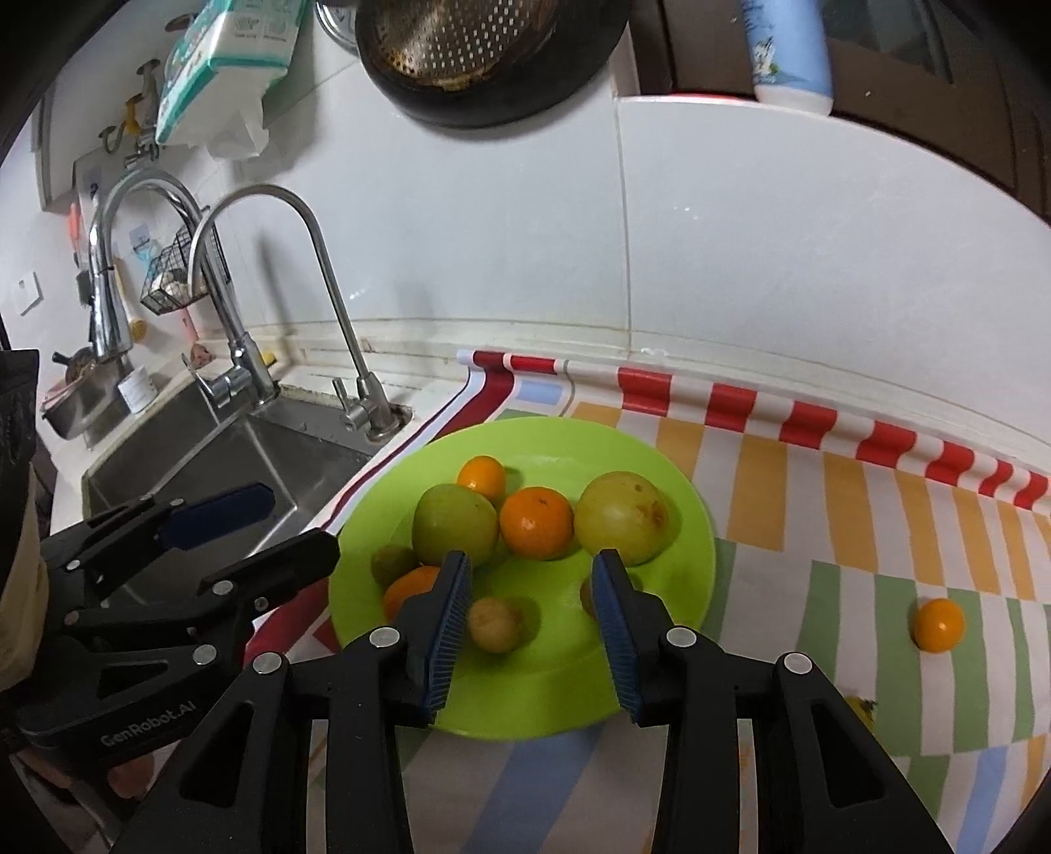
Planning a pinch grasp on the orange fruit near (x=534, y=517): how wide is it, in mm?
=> About 39 millimeters
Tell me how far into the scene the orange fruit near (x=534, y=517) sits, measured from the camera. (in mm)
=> About 208 millimeters
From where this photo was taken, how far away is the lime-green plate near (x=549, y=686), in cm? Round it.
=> About 16 centimeters
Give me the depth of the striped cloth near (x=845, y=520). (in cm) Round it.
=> About 21 centimeters
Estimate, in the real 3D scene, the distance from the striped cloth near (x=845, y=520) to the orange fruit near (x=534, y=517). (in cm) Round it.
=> About 21 centimeters
